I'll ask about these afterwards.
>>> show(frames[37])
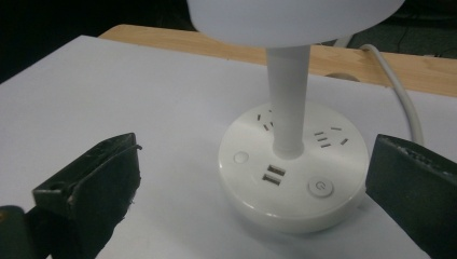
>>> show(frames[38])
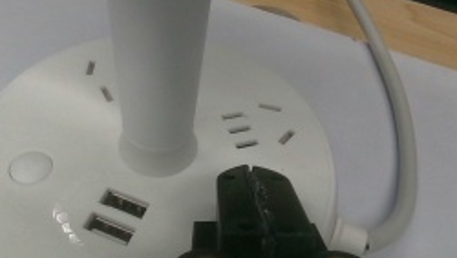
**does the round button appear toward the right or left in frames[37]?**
Right.

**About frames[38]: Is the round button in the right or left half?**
Left.

